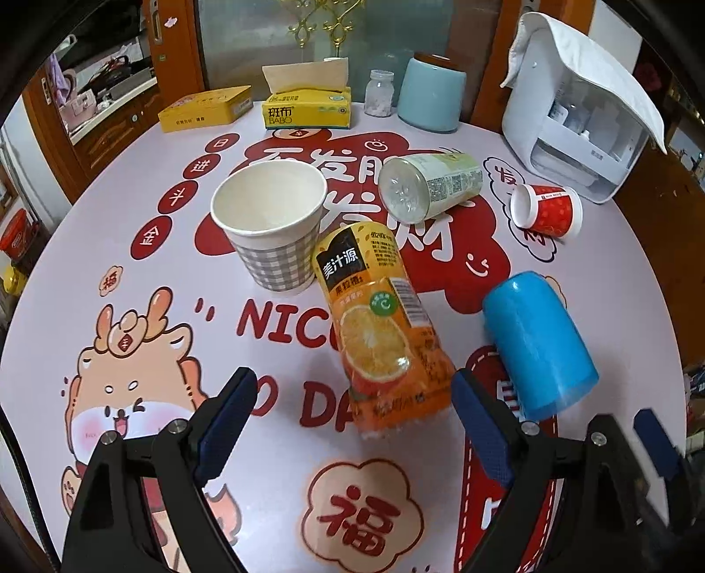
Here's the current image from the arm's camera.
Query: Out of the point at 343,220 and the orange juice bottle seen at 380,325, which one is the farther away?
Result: The point at 343,220 is further away.
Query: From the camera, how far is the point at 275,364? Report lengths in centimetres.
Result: 18.3 centimetres or so.
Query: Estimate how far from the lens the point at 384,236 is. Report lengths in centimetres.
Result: Approximately 17.1 centimetres.
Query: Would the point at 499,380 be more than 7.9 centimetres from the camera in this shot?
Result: Yes
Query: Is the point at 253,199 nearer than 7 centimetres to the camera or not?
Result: No
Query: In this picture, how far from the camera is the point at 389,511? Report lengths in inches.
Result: 5.4 inches.
